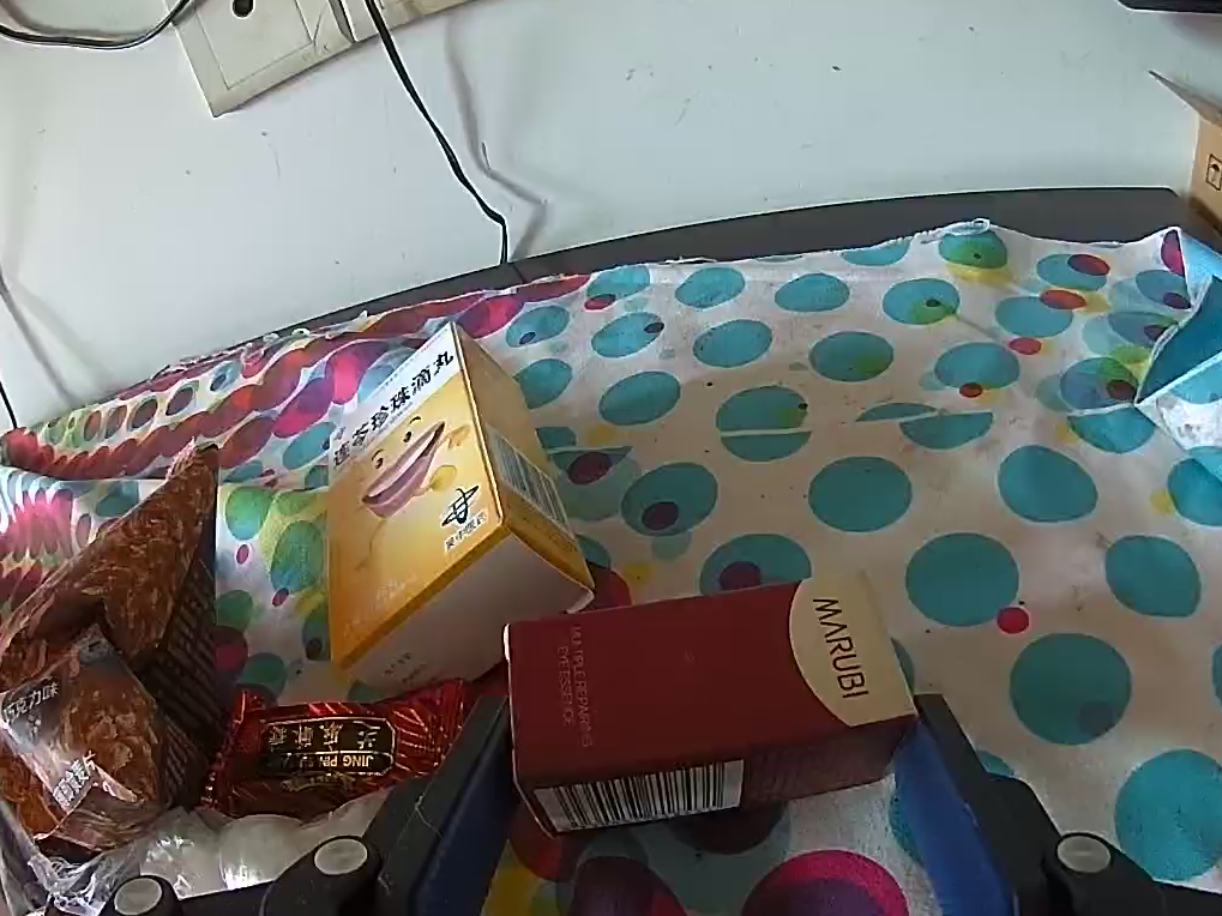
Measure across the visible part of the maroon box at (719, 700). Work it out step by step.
Real size ~ 5.7 cm
Edges: (512, 731), (901, 673)
Size in the image = sqrt((901 - 512)**2 + (731 - 673)**2) = 393 px
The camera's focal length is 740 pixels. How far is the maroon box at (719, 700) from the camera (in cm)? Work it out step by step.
Distance from the camera = focal length * real size / size in the image = 740 * 5.7 / 393 = 10.7 cm
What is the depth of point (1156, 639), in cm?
12.7
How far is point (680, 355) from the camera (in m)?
0.22
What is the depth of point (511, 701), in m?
0.10
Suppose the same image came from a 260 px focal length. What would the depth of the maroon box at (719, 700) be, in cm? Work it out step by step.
Distance from the camera = focal length * real size / size in the image = 260 * 5.7 / 393 = 3.8 cm
